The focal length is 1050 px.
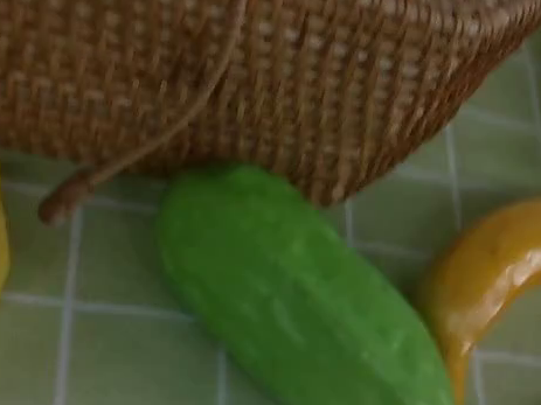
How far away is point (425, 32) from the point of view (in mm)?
289

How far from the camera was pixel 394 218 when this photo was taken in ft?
1.34

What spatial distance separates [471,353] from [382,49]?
15.3cm

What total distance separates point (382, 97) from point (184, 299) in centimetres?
10.5

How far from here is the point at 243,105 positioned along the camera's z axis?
1.022 feet

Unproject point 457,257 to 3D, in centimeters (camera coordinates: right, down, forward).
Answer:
(6.7, 2.0, 37.6)

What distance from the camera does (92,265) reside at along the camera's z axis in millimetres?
359

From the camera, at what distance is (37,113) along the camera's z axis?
326mm

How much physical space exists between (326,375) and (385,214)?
10.3 cm

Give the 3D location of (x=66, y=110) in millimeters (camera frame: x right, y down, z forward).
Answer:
(-59, -27, 323)

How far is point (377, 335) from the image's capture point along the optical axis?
31.8 cm

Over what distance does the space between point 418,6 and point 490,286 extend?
0.404ft

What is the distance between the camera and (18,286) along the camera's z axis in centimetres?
34.5

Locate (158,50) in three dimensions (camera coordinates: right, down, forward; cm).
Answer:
(-3.0, -4.1, 29.5)

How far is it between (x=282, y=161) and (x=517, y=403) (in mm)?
140

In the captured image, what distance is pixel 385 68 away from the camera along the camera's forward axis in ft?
0.97

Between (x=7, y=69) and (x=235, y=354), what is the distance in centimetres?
10.7

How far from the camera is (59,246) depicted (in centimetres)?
35.8
